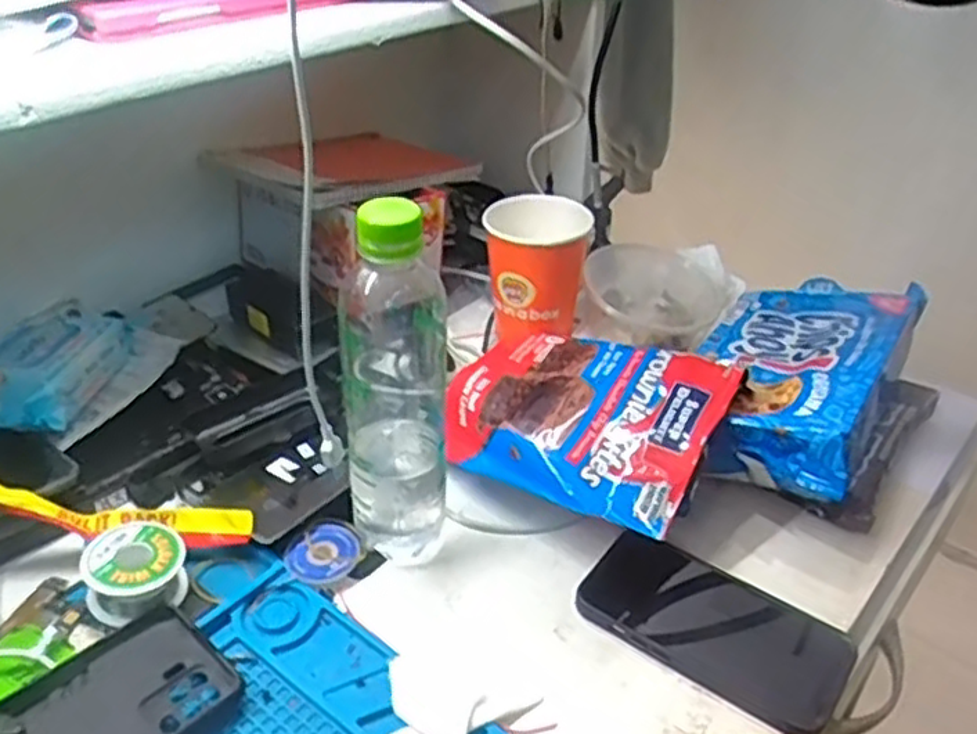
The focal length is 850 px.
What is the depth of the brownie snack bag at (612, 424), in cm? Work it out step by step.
Edges: (455, 374), (702, 456)
Physical span ~ 17.8 cm
Apparent span = sqrt((702 - 455)**2 + (456 - 374)**2) = 260 px
Distance = focal length * physical span / apparent span = 850 * 17.8 / 260 = 58.2 cm
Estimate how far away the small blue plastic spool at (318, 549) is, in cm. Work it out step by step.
Edges: (296, 578), (353, 528)
Physical span ~ 4.7 cm
Apparent span = sqrt((353 - 296)**2 + (578 - 528)**2) = 76 px
Distance = focal length * physical span / apparent span = 850 * 4.7 / 76 = 52.6 cm
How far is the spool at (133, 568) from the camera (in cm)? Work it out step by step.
Edges: (79, 575), (187, 575)
Physical span ~ 6.1 cm
Apparent span = 187 - 79 = 108 px
Distance = focal length * physical span / apparent span = 850 * 6.1 / 108 = 48.0 cm
